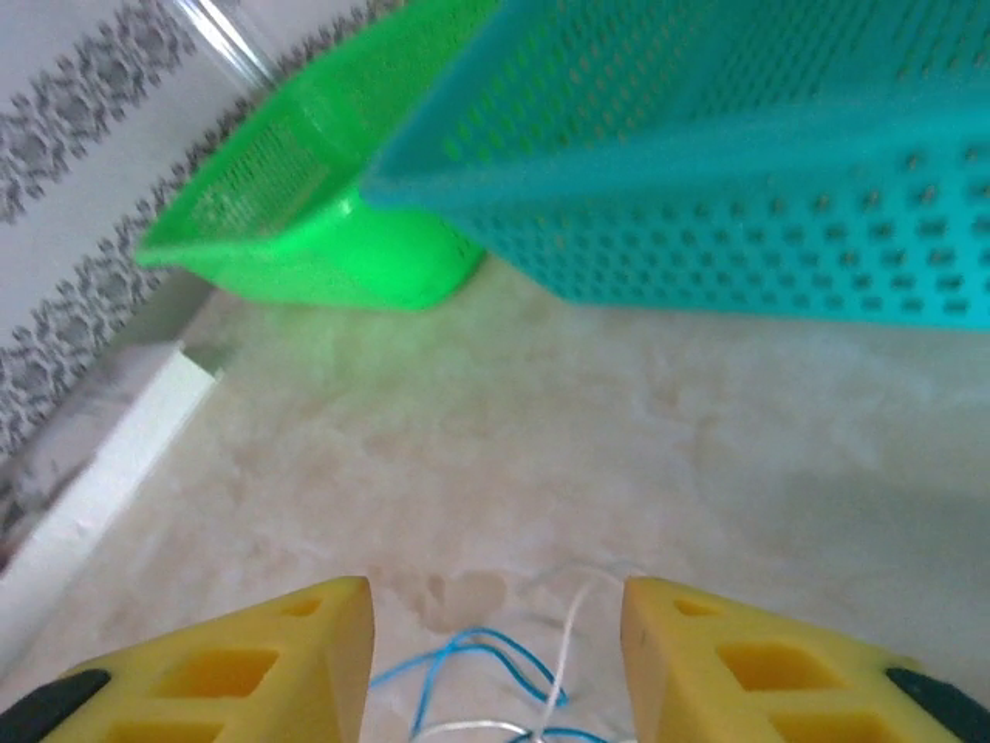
1. In the direction the gripper is pointing, how far off is the teal basket at x=730, y=155?
(A) 2.6 in
(B) 4.1 in
A
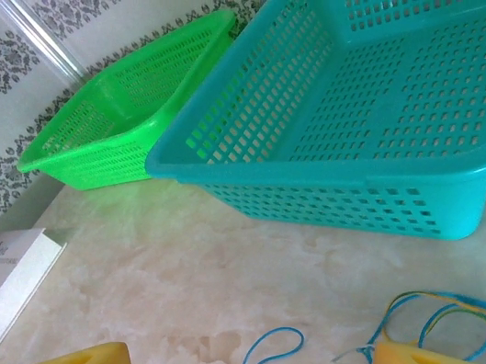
2. In the direction the gripper is pointing, how far off is the teal basket at x=373, y=115?
(A) 4.9 in
(B) 7.5 in
(C) 3.2 in
(D) 11.3 in
D
